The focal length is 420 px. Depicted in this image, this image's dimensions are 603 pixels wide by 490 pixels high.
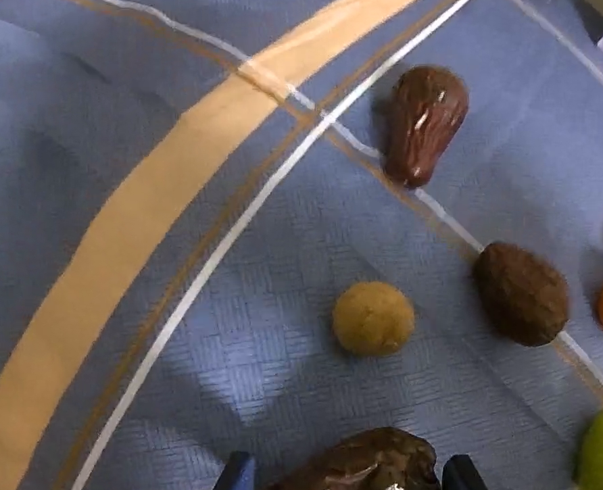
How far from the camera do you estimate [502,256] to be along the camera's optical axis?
146 millimetres

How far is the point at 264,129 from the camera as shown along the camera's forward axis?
159 mm

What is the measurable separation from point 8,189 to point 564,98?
298mm

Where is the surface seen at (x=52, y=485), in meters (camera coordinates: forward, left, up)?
(0.102, 0.085, -0.071)

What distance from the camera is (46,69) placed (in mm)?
152

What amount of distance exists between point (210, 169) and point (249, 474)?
0.104 metres

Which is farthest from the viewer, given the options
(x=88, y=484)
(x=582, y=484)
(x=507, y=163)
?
(x=507, y=163)

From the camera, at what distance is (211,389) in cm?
12.4

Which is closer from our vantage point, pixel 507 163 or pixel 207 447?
pixel 207 447

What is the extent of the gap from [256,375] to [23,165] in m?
0.123

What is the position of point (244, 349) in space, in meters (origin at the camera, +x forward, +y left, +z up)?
(0.131, 0.019, -0.033)

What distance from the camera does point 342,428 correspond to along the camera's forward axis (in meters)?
0.128

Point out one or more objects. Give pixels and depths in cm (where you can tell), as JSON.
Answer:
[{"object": "small round yellow fruit", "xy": [373, 320], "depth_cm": 12.4}, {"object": "brown fruit", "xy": [522, 295], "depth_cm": 13.8}, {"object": "blue tabletop", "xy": [1, 146]}]

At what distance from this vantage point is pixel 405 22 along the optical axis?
20.2 centimetres

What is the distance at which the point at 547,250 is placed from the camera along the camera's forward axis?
0.568 feet

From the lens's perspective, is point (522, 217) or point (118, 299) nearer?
point (118, 299)

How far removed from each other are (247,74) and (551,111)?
0.569 feet

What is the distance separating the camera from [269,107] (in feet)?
0.535
